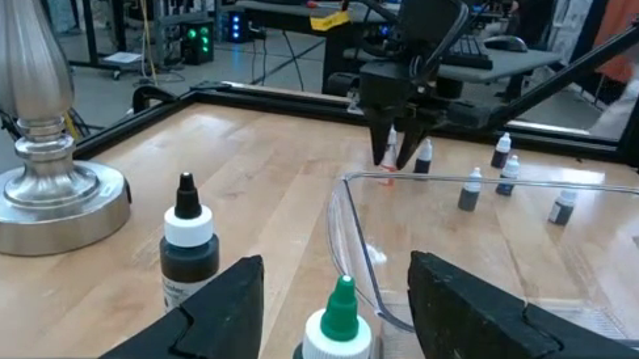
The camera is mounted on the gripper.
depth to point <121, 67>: 352.6 centimetres.
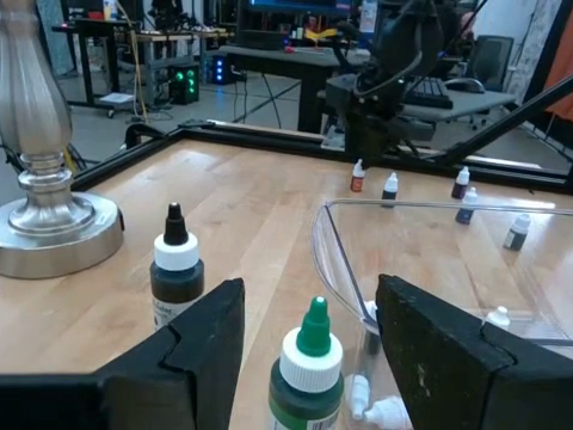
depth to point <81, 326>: 29.6 centimetres.
